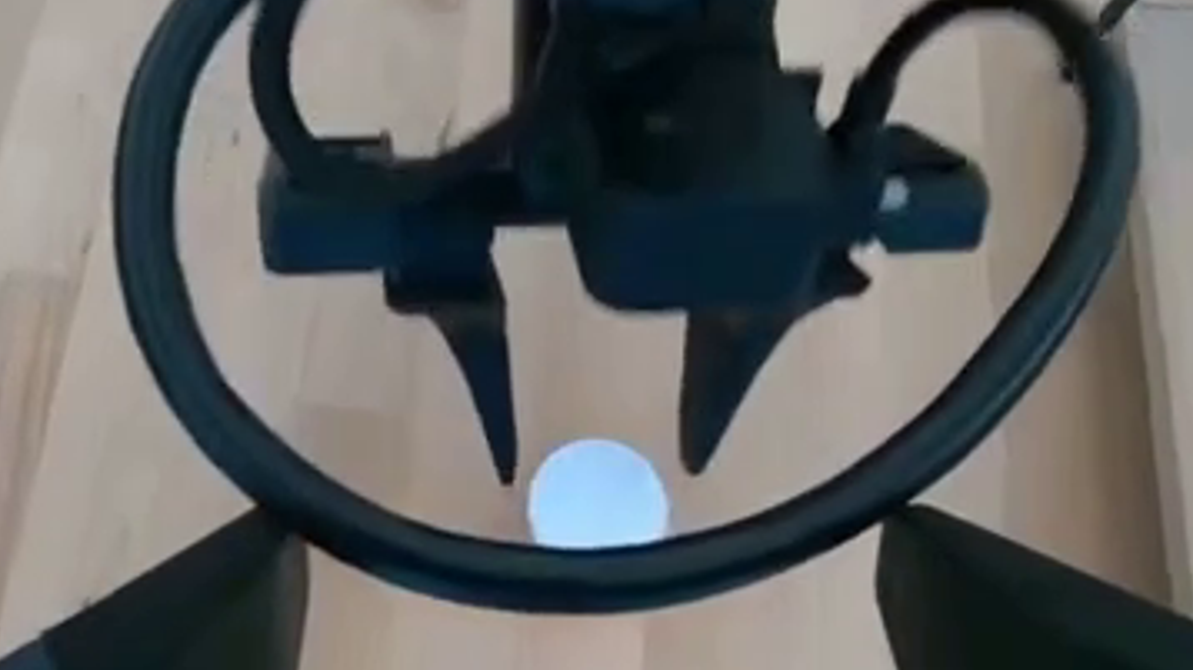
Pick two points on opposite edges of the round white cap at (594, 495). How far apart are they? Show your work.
Real span ≈ 4.5 cm
Edge pixels: (528, 495), (664, 495)
Span in the image = 664 - 528 = 136 px
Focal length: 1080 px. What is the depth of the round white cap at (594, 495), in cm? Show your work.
Depth = focal length · real span / span in the image = 1080 · 4.5 / 136 = 35.7 cm
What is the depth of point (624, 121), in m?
0.21
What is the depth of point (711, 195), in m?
0.20
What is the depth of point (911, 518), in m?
0.10
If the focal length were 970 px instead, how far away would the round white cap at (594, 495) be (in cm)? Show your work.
Depth = focal length · real span / span in the image = 970 · 4.5 / 136 = 32.1 cm
